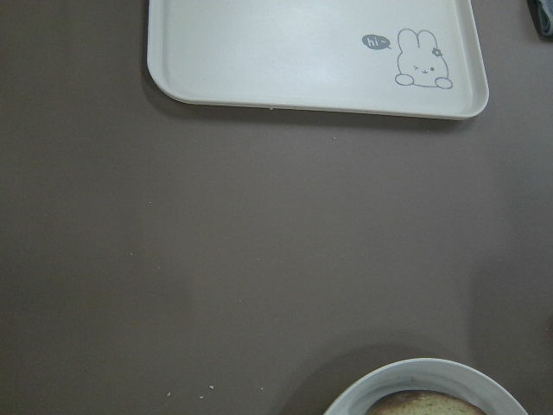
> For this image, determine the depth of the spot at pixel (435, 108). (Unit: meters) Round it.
The spot at pixel (435, 108) sits about 0.36 meters away.
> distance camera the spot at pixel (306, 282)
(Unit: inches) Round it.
It's 12 inches away.
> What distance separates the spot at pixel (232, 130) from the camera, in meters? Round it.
0.32 meters.
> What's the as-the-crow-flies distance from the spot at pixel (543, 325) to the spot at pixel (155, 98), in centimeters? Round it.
About 37 centimeters apart.
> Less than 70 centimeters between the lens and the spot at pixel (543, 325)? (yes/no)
Yes
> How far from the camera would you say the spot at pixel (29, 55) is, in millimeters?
Depth: 309 millimeters.
